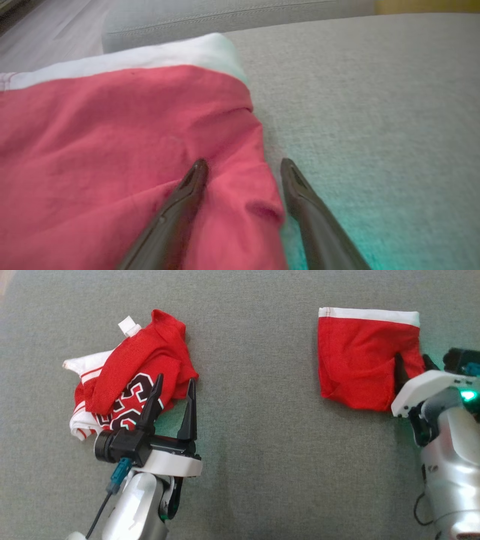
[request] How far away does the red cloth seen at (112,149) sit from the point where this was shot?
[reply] about 94 mm
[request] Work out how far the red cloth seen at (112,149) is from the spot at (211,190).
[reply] about 55 mm
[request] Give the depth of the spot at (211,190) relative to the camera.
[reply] about 90 mm
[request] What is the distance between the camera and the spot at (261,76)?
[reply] about 146 mm
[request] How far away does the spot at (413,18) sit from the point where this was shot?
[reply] about 187 mm
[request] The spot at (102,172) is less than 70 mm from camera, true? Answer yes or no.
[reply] no
